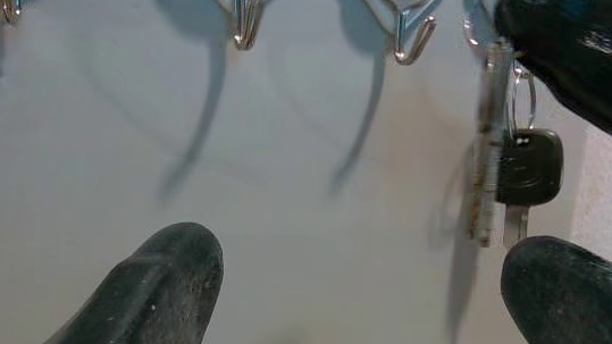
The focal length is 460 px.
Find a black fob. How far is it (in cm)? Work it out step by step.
Pixel: (529, 166)
Opposite edges: (526, 206), (535, 129)
Span in pixels = sqrt((535 - 526)**2 + (206 - 129)**2) = 78 px
Actual span ~ 3.5 cm
Distance from the camera = focal length * actual span / span in pixels = 460 * 3.5 / 78 = 20.6 cm
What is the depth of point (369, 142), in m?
0.171
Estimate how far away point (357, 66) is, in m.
0.162
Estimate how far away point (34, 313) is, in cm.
13.4
